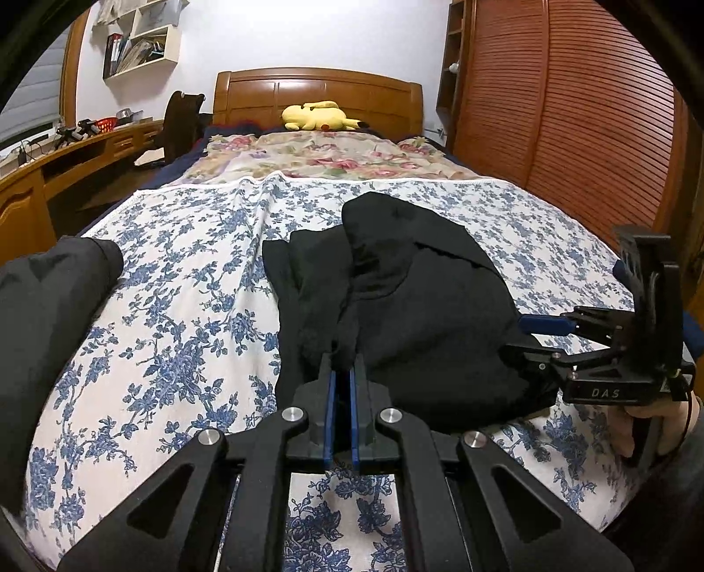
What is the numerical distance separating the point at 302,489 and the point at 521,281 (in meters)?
0.42

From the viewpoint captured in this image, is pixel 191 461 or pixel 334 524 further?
pixel 334 524

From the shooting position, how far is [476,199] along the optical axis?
0.67 meters

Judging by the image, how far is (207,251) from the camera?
349 millimetres

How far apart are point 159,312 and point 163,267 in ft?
0.33

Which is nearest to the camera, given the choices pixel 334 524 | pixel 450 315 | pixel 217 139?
pixel 334 524

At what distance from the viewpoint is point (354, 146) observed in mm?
1204

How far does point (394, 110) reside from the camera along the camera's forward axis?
148.4 cm

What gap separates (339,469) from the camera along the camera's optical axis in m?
0.15

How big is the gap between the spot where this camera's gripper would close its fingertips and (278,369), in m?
0.10

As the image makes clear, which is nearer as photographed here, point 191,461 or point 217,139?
point 191,461

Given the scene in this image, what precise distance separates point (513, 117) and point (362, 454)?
1421 millimetres

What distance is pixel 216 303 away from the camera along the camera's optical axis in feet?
0.89

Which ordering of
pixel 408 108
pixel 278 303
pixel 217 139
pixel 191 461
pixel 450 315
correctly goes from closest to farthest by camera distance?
pixel 191 461 < pixel 450 315 < pixel 278 303 < pixel 217 139 < pixel 408 108

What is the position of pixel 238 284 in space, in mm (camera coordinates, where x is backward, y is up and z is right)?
(-295, 17, -122)

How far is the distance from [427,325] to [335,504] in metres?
0.12

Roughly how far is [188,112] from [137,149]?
0.46 meters

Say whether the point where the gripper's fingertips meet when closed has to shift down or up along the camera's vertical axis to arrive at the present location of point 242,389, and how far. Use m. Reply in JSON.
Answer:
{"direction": "down", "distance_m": 0.035}

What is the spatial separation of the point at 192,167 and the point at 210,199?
0.41 metres

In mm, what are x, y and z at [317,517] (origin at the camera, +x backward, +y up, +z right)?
(-115, -120, -16)

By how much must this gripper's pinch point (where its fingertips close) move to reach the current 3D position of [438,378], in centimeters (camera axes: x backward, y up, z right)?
(-2.5, -1.3, 5.7)

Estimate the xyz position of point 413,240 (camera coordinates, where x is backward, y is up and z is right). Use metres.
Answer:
(-0.215, 0.048, 0.055)

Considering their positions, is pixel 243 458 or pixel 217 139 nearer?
pixel 243 458

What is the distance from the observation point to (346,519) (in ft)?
0.38

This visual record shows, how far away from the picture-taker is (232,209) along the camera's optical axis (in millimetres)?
453

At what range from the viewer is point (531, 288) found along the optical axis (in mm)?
366

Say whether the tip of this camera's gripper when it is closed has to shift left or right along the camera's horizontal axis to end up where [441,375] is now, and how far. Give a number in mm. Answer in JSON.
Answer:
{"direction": "right", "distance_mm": 60}
